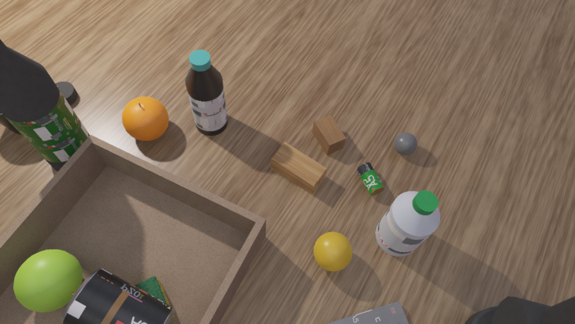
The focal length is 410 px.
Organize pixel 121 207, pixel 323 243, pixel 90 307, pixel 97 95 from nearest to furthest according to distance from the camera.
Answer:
pixel 90 307, pixel 323 243, pixel 121 207, pixel 97 95

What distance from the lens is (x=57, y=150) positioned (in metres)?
0.61

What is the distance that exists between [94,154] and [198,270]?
242 millimetres

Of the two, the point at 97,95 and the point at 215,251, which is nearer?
the point at 215,251

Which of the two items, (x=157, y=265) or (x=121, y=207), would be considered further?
(x=121, y=207)

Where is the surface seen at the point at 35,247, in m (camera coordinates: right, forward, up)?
(-0.368, 0.598, -0.125)

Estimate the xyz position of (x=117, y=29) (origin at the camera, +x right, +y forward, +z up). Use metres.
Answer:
(-0.345, 0.834, 0.269)

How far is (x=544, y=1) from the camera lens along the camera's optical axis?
0.95 m

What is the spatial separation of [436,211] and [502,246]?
181 millimetres

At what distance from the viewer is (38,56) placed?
0.79 meters

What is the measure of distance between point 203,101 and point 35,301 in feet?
1.14

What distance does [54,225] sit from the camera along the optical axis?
0.62 metres

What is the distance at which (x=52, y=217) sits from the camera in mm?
606

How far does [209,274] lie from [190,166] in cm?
18.7

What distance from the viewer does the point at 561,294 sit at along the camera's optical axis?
62.0 centimetres

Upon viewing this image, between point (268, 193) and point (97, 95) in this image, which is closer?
point (268, 193)

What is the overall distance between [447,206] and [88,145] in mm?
576

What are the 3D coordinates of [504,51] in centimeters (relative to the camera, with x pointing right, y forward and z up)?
(45.6, 86.3, 23.3)

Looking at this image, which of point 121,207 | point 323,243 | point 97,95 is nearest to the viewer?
point 323,243

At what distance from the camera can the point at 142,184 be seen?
0.67 metres

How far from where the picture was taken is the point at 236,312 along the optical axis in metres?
0.58

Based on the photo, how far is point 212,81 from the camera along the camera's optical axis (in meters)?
0.62

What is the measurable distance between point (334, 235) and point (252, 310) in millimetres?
158
